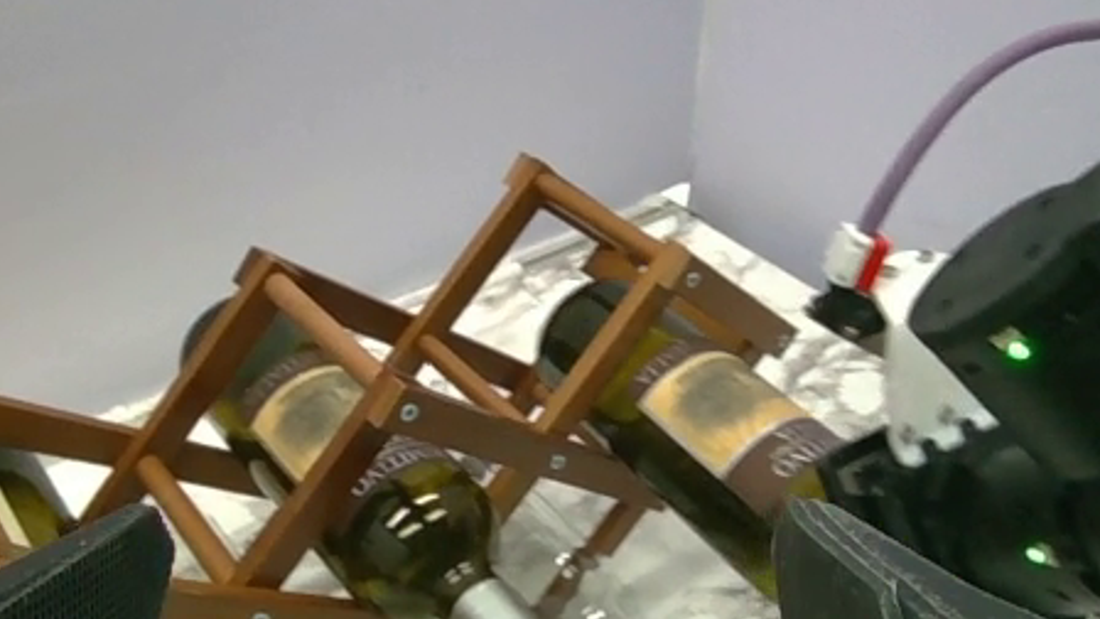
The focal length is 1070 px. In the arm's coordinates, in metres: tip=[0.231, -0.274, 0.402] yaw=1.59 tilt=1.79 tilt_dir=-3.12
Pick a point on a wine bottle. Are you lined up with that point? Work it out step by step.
Wine bottle: pixel (406, 539)
Where the gripper would land if it went straight down: below the picture
Gap right in the picture ≈ -0.031 m
Gap up in the picture ≈ 0.209 m
Picture right, in the arm's axes = (cos(yaw), sin(yaw)) = (cos(1.59), sin(1.59)) = (-0.019, 1.000)
Picture up, in the arm's axes = (-sin(yaw), cos(yaw)) = (-1.000, -0.019)
Move = gap right × picture right + gap up × picture up = -0.031 × (-0.019, 1.000) + 0.209 × (-1.000, -0.019) = (-0.208, -0.035) m
Target = tip + move = (0.231, -0.274) + (-0.208, -0.035) = (0.023, -0.309) m
Distance to move = √((-0.208)² + (-0.035)²) = 0.211 m
Lined up (within 0.02 m)? 0.211 ≥ 0.02, so no
